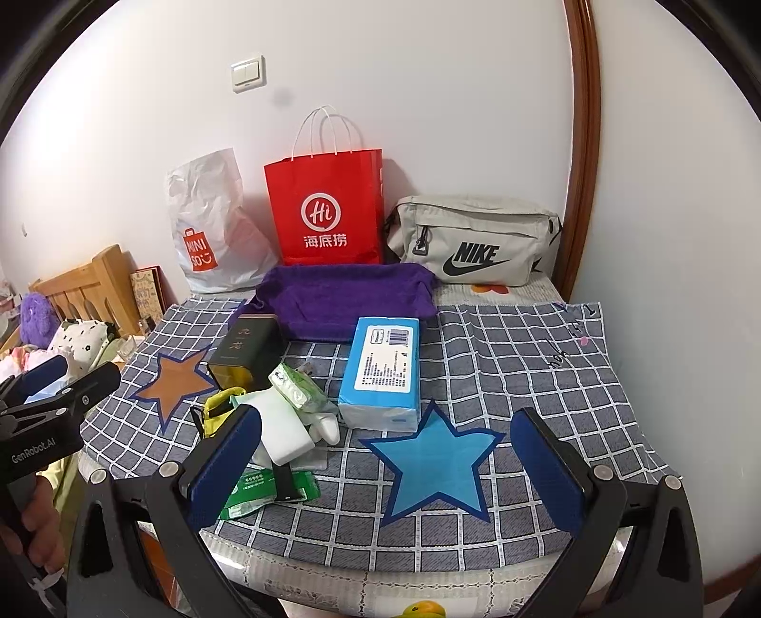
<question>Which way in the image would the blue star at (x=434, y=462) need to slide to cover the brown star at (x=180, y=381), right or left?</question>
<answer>left</answer>
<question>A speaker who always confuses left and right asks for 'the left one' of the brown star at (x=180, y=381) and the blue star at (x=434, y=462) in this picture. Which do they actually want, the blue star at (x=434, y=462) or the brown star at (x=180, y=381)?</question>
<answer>the blue star</answer>
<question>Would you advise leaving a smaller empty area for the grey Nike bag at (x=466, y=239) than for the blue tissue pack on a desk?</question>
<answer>no</answer>
